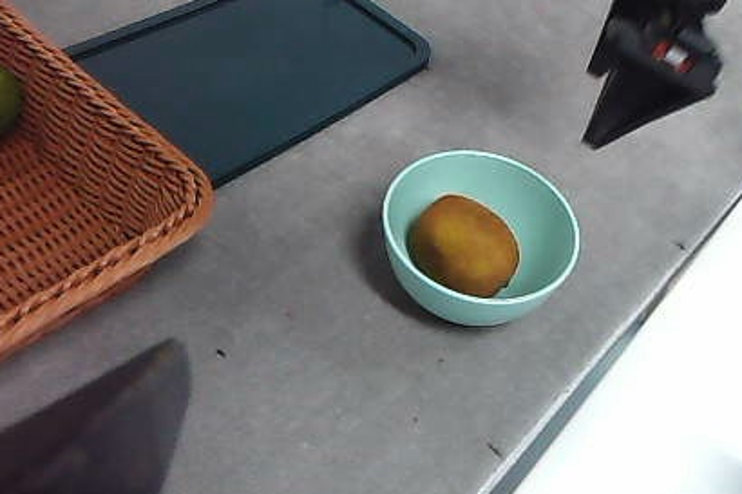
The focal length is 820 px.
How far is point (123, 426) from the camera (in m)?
0.104
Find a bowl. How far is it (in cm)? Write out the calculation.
Pixel: (536, 212)
Opposite edges: (386, 237), (578, 237)
Apparent size = 578 - 386 = 192 px
Real size: about 11.8 cm
Distance = focal length * real size / apparent size = 820 * 11.8 / 192 = 50.4 cm
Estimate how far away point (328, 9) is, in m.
0.691
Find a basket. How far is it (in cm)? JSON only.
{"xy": [33, 230], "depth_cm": 46.8}
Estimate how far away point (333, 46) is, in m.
0.659
